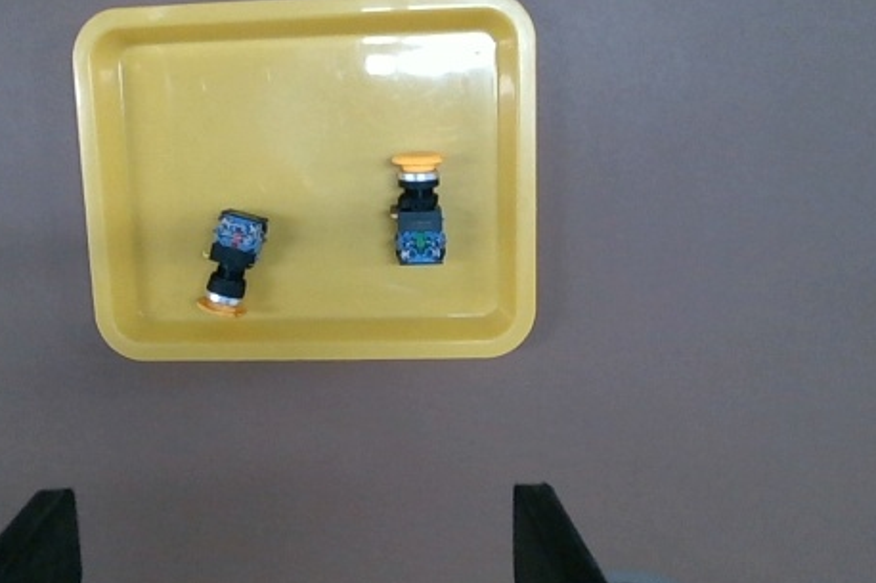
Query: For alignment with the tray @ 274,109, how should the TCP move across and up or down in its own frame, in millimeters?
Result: Left by 38 millimeters / up by 103 millimeters.
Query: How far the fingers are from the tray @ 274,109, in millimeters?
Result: 423 millimeters.
